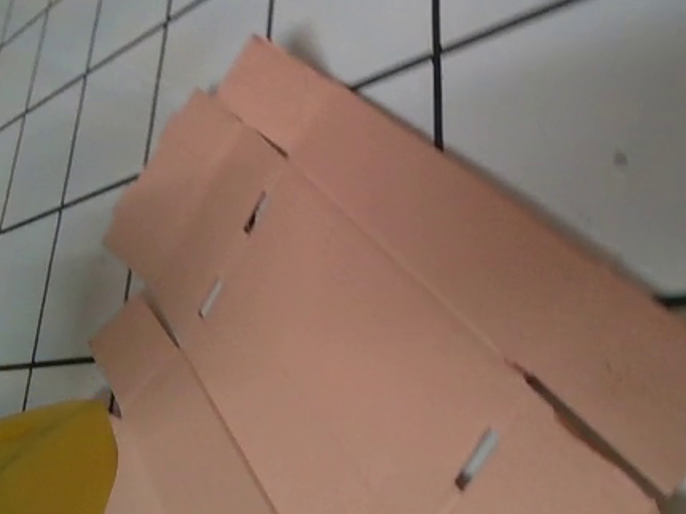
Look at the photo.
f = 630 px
(1) Is the gripper pointing at the paper box at (396, 337) tightly enough, meaning within 0.05 m?
Solution: no
(2) Is the paper box at (396, 337) still farther away than 0.06 m along the line the tool tip is pointing?
Solution: yes
